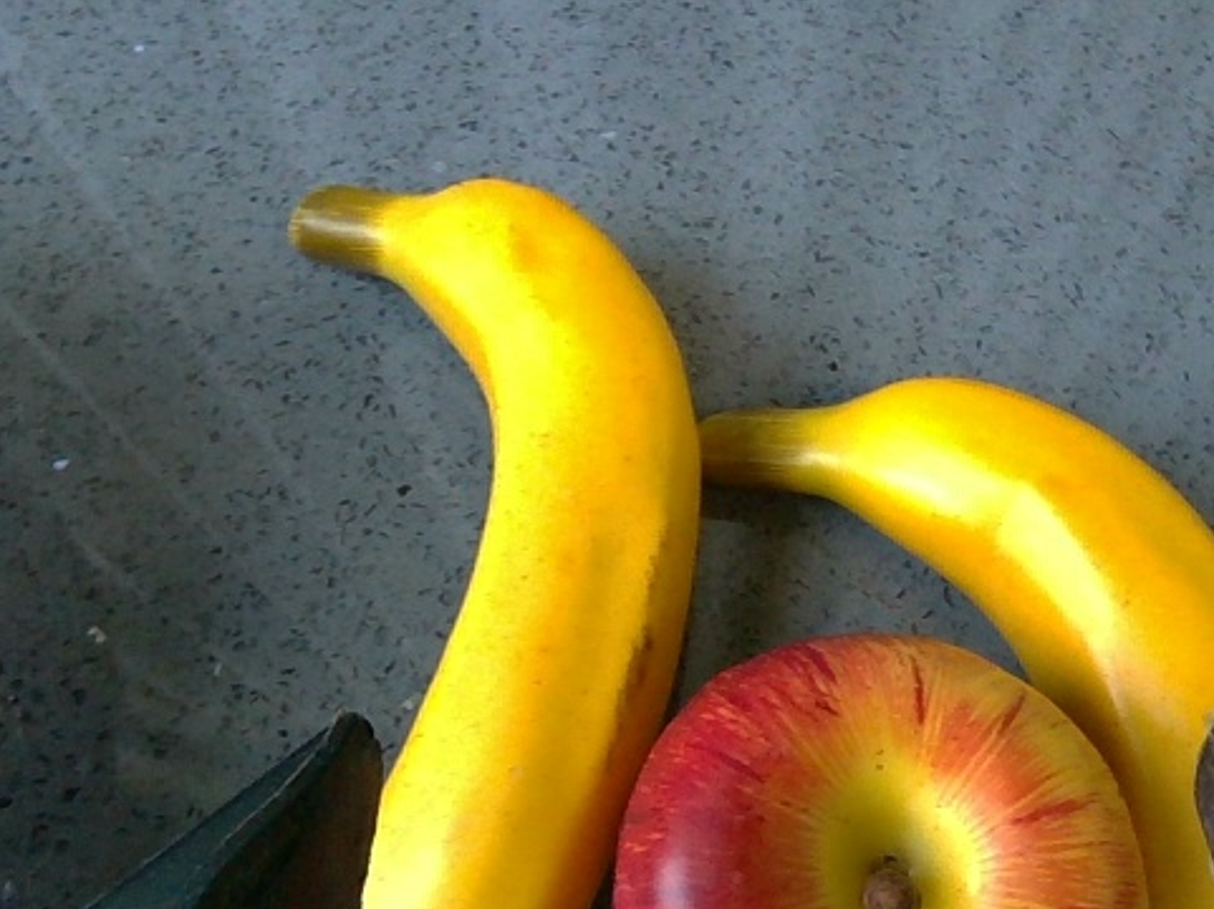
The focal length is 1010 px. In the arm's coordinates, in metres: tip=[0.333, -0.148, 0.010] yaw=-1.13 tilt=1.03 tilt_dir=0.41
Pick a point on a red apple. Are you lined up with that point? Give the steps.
Red apple: pixel (884, 885)
Going straight down, the gripper lands at: (741, 817)
Error right in the image ≈ 0.017 m
Error up in the image ≈ -0.008 m
Image right, in the arm's axes = (cos(yaw), sin(yaw)) = (cos(-1.13), sin(-1.13)) = (0.427, -0.904)
Image up, in the arm's axes = (-sin(yaw), cos(yaw)) = (0.904, 0.427)
Move = error right × image right + error up × image up = 0.017 × (0.427, -0.904) + (-0.008) × (0.904, 0.427) = (0.000, -0.019) m
Goal = tip + move = (0.333, -0.148) + (0.000, -0.019) = (0.333, -0.167) m
Distance to move = √(0.000² + (-0.019)²) = 0.019 m
Lined up (within 0.02 m)? 0.019 < 0.02, so yes
